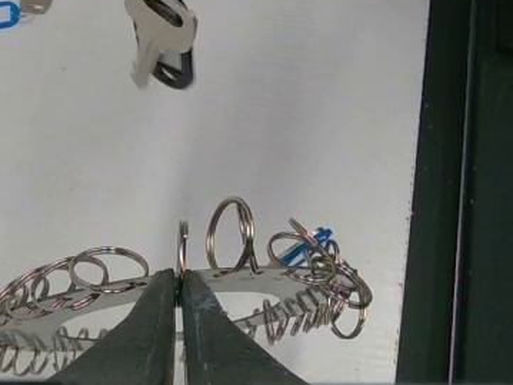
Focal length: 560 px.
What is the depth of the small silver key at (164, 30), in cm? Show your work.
Actual span ≈ 1.8 cm
Endpoints: (138, 33), (196, 28)
Span in the image = √((196 - 138)² + (33 - 28)²) = 58 px
Distance = focal length × actual span / span in the image = 560 × 1.8 / 58 = 17.4 cm
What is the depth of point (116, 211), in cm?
37.5
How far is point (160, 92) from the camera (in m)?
0.41
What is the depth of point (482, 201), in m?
0.36
